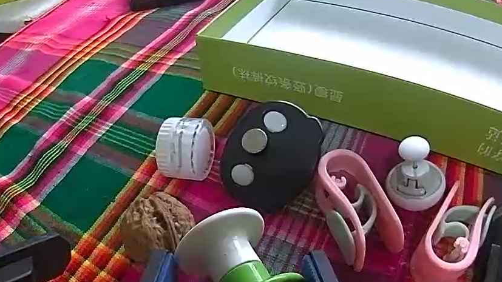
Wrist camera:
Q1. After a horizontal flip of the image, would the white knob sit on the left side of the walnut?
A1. yes

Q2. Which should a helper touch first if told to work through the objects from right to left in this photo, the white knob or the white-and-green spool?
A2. the white knob

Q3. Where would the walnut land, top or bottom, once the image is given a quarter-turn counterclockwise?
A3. bottom

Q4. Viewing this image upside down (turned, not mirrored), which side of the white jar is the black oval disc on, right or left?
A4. left

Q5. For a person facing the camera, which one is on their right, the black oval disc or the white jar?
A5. the white jar

